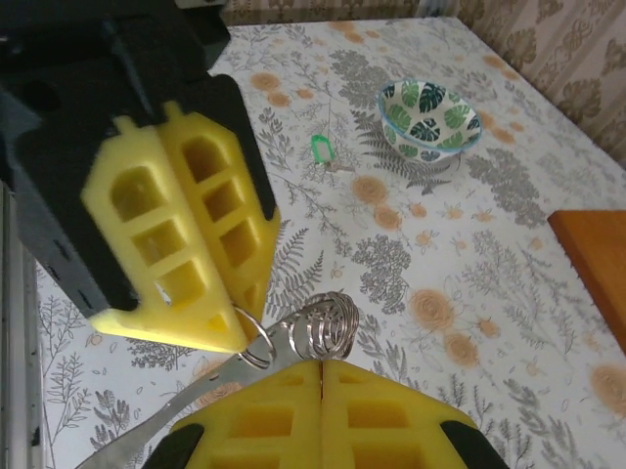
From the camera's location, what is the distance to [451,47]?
652 mm

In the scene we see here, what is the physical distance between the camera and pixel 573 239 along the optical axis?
40.8 cm

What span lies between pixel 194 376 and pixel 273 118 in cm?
31.0

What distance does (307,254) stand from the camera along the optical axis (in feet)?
1.19

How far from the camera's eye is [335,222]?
0.39 metres

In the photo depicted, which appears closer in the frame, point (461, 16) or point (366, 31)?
point (366, 31)

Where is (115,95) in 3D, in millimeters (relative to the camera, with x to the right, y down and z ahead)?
(-40, -28, 76)

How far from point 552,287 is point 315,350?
14.12 inches

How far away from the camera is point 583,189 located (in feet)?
1.60

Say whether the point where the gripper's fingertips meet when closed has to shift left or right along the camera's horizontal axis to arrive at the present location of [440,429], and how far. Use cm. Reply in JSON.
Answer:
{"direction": "right", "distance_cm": 1.9}

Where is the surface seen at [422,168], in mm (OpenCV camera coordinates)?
(127, -79, 458)

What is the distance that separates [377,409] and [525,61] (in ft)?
2.42

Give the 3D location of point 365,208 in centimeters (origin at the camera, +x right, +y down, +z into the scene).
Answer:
(5.3, -2.7, 40.7)

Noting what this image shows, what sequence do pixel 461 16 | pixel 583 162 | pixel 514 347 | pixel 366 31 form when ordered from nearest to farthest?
pixel 514 347 → pixel 583 162 → pixel 366 31 → pixel 461 16

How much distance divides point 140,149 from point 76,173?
0.01m

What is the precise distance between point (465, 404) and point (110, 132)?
1.052 ft

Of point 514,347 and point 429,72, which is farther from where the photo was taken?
point 429,72

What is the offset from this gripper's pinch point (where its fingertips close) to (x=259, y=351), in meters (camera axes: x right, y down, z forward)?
(-0.018, 0.000, 0.022)

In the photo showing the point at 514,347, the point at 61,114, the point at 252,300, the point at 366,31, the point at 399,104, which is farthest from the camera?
the point at 366,31

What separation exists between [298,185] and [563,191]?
0.34m

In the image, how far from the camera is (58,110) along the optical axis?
0.226ft

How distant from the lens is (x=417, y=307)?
0.35 m

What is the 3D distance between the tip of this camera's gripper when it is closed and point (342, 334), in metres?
0.04

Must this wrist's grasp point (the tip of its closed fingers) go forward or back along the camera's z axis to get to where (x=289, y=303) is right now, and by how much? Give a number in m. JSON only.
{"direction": "forward", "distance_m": 0.237}

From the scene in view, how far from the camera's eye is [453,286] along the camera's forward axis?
367 mm

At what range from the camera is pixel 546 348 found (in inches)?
13.56

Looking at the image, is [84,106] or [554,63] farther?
[554,63]
